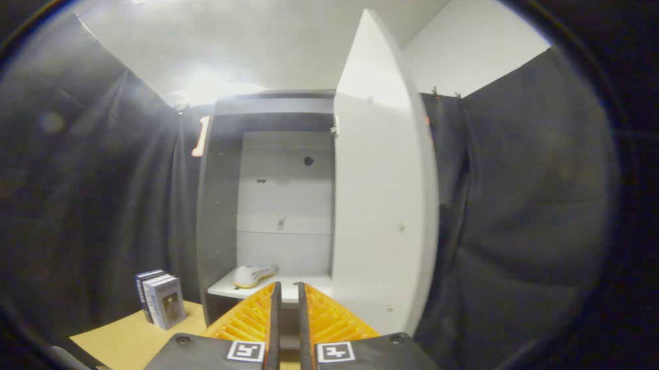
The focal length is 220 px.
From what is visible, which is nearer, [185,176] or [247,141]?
[247,141]

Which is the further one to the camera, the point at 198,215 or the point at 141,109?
the point at 141,109

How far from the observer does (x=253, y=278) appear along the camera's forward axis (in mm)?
506

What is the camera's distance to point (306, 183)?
811 millimetres

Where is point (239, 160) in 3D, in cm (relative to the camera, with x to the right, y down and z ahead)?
(-33.8, -10.9, 76.4)

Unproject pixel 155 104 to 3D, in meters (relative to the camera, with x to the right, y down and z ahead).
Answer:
(-0.931, -0.544, 0.833)

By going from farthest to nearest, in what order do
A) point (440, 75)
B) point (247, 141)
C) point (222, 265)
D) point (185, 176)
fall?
point (440, 75) > point (185, 176) > point (247, 141) > point (222, 265)

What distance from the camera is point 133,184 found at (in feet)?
2.252

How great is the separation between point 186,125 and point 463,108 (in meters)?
1.649

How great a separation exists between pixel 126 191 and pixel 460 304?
67.53 inches

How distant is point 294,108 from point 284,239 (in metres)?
0.517

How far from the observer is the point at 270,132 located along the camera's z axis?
32.93 inches

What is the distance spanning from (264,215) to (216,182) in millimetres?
267

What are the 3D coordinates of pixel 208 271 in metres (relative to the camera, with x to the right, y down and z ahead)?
(-0.309, 0.257, 0.455)

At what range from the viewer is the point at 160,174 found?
904mm

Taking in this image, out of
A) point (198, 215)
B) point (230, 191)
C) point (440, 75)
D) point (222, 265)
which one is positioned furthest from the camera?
point (440, 75)

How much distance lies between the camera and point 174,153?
3.313ft

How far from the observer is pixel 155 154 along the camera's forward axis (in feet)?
2.825

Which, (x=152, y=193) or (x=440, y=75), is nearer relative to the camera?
(x=152, y=193)

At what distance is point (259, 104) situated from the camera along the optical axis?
1.838ft

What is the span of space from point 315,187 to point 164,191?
83.9 cm

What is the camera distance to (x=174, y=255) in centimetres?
86.8

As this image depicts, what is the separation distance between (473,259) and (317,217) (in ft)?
2.649
